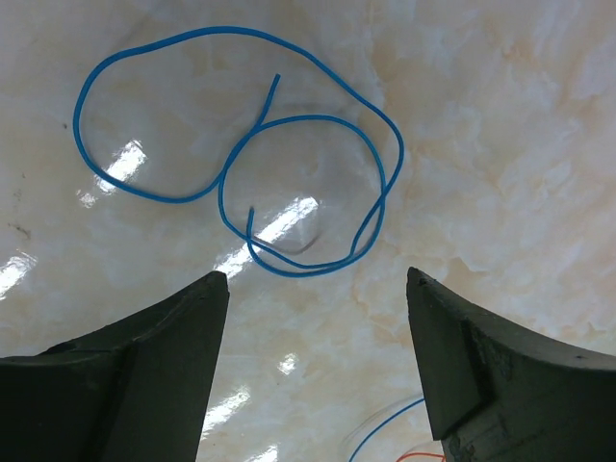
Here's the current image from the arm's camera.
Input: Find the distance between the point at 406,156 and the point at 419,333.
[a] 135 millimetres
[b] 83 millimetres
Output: b
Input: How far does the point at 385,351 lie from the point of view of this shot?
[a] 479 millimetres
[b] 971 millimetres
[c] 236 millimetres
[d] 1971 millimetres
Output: c
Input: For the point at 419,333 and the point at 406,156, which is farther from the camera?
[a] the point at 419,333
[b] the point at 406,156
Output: b
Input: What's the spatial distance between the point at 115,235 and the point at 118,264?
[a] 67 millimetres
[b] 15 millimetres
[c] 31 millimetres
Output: b
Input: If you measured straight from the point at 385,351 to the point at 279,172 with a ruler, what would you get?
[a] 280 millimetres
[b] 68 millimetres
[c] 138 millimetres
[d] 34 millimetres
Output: c
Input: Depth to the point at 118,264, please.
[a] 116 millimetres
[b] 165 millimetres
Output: b
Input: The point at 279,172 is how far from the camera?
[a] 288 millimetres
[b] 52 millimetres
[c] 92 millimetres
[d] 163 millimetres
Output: d
